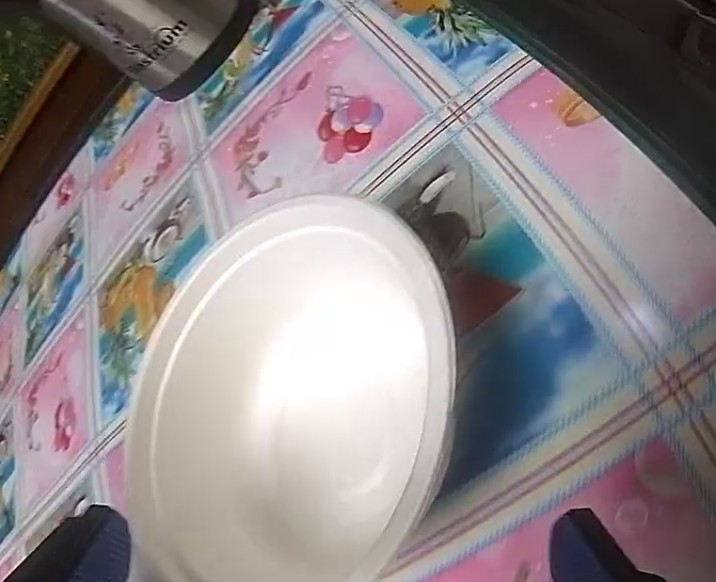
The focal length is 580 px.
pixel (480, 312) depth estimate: 21 cm
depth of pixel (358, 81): 31 cm
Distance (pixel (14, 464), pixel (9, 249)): 35 cm
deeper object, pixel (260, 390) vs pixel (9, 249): pixel (9, 249)
